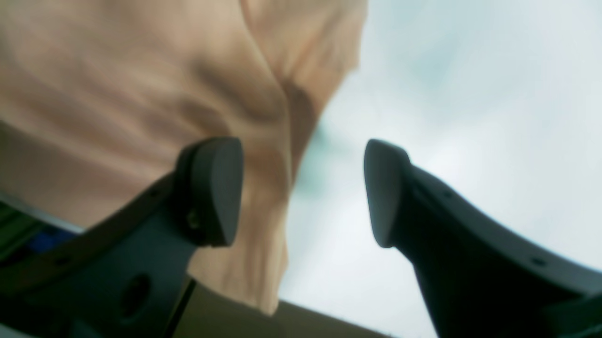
How far away from the viewer does the spot at (19, 13) sit?
Approximately 139 mm.
How far are the spot at (351, 301) and the spot at (108, 115) from each other?
roughly 234 mm
What's the z-distance of the spot at (214, 94) from the camera?
I'd say 140 mm.
Tell me the distance between the spot at (77, 202) and the spot at (214, 94).
I'd say 132 mm.
